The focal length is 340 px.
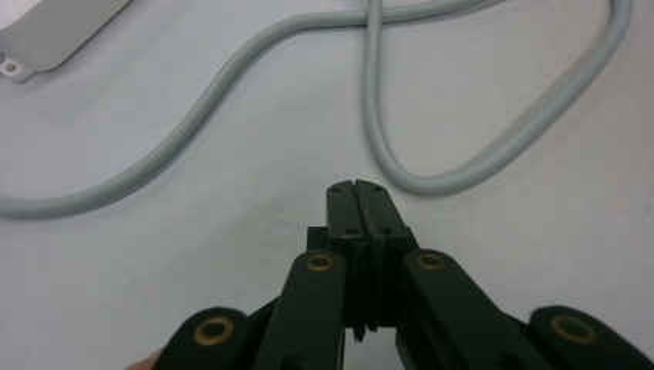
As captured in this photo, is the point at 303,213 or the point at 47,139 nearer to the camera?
the point at 303,213

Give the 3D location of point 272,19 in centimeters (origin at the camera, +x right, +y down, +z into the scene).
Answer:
(-2.9, -9.1, 18.2)

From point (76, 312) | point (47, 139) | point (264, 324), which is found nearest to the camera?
point (264, 324)

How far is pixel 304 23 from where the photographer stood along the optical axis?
17.5 cm

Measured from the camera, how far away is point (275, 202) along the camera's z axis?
144mm

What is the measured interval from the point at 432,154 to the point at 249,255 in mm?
90

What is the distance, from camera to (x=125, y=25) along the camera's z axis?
0.612 ft

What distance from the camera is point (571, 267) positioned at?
126 millimetres

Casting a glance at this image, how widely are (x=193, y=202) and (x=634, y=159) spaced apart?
0.191 m

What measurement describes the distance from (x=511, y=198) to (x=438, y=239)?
0.119 ft

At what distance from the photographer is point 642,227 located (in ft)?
0.428

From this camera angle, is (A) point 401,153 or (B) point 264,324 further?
(A) point 401,153

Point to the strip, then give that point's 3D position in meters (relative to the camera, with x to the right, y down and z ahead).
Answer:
(54, 31), at (-0.135, -0.077, 0.166)

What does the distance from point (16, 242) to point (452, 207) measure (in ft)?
0.616

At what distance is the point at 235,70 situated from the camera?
6.56 inches

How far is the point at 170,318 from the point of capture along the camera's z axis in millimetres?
129

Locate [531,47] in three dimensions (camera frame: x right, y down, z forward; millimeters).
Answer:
(104, -69, 167)

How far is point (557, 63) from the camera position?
0.532ft

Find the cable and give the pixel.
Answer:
(212, 94)
